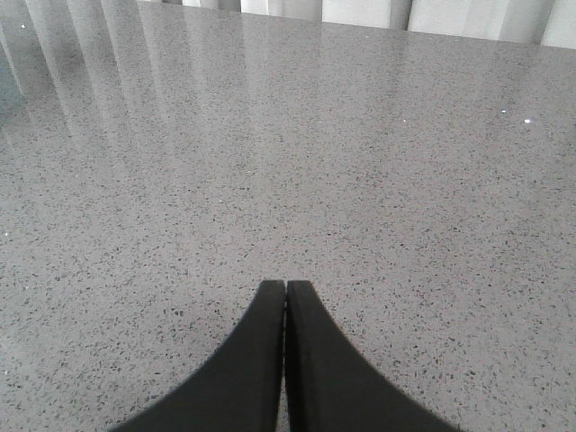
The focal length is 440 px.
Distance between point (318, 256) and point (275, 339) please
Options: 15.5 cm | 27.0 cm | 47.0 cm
27.0 cm
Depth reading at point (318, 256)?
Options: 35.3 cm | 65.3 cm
35.3 cm
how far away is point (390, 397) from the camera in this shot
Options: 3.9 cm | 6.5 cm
6.5 cm
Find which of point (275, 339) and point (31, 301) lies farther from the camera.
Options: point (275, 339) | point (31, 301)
point (31, 301)
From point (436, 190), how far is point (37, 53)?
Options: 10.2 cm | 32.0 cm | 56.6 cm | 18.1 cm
56.6 cm
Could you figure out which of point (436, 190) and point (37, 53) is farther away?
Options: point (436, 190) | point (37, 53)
point (37, 53)
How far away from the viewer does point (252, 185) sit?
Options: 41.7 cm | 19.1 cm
41.7 cm
